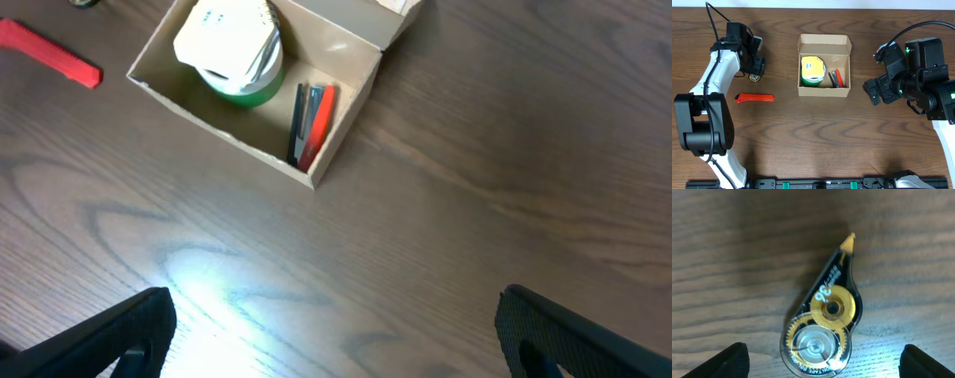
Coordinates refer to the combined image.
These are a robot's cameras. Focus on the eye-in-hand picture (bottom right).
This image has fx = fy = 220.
Estimate how much forward motion is left before the fingertips draw even with the tape dispenser seen at (821, 324).
A) 17.4 centimetres B) 8.8 centimetres C) 4.4 centimetres
=> C
Hey, is the hand aimed at the tape dispenser seen at (821, 324) to within about 3.4 centimetres?
A) No B) Yes
=> B
